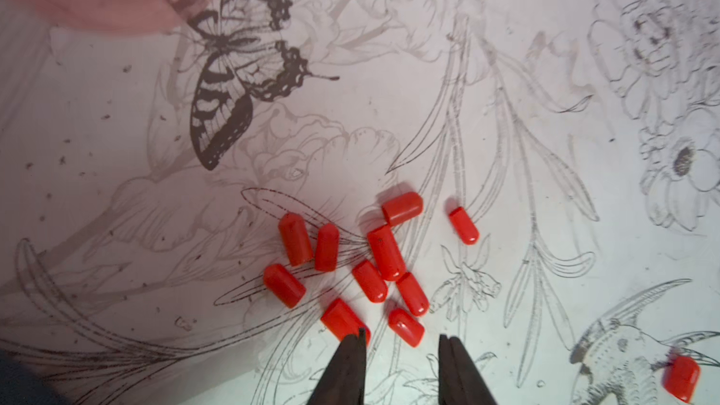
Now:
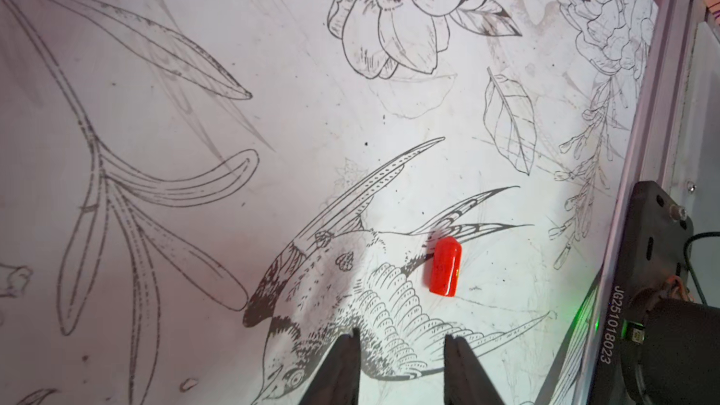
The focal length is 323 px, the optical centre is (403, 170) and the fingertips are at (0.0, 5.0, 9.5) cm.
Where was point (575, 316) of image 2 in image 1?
out of view
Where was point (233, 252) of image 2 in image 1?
[574, 312]
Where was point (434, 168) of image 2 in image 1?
[682, 300]
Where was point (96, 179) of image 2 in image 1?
[530, 247]
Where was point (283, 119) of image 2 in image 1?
[609, 238]
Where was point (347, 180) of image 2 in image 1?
[633, 290]
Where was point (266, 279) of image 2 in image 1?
[584, 337]
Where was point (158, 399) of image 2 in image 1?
[528, 385]
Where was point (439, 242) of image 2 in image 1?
[677, 357]
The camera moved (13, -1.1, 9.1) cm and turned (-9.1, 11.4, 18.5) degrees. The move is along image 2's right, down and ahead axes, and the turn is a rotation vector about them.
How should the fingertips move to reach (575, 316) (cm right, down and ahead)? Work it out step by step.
In image 1: out of view, so can't triangulate
Depth by eye ≈ 19.4 cm
Right of the camera ≈ 10.4 cm
Down from the camera ≈ 8.2 cm
Offset = (right, down, depth) − fingertips = (10.4, 8.2, 19.4) − (0.0, 5.0, 9.5) = (10.4, 3.2, 9.9) cm
Would closing now pinch that exact spot? no
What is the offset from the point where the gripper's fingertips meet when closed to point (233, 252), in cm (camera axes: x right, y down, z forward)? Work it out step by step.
In image 1: (574, 312)
Lens distortion: small
With the camera's turn undone = (574, 312) rotated by (9.1, -11.4, -18.5) degrees = (518, 202)
Shift in x = 518 − 233 = 285 px
Pixels from centre = 518 − 403 = 115 px
Depth = (focal length × move right − pixels from centre × move ahead) ÷ shift = (323 × 13 − 115 × 9.1) ÷ 285 = (4199 − 1046.5) ÷ 285 = 3152.5 ÷ 285 = 11.1 cm
Right of the camera ≈ -5.8 cm
Down from the camera ≈ 2.6 cm
Offset = (right, down, depth) − fingertips = (-5.8, 2.6, 11.1) − (0.0, 5.0, 9.5) = (-5.8, -2.4, 1.6) cm
Would closing now pinch that exact spot? no
